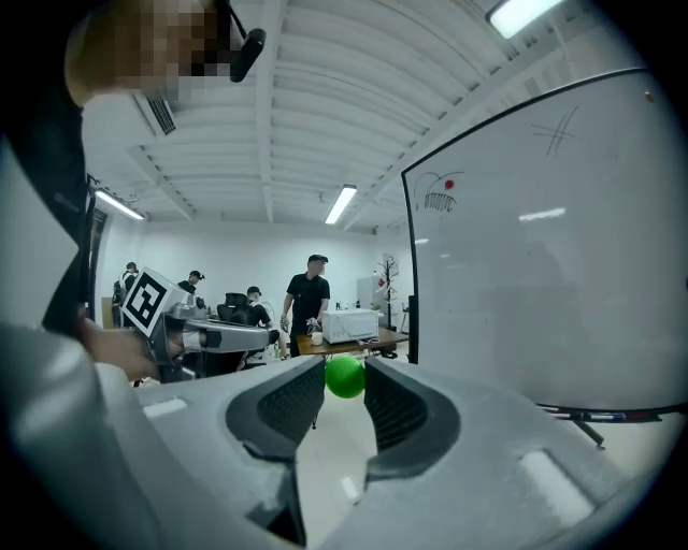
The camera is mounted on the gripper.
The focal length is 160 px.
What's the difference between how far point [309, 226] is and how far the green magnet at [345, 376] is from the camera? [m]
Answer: 3.49 metres.
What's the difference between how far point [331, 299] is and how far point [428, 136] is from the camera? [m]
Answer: 2.15 metres.
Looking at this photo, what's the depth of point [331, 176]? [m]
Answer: 2.25 metres.
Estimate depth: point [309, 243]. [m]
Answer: 3.53 metres.
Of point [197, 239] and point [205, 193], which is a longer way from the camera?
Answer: Point [197, 239].
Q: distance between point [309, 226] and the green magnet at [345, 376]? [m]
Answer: 3.79 metres.
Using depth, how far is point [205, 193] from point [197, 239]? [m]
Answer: 1.08 metres.
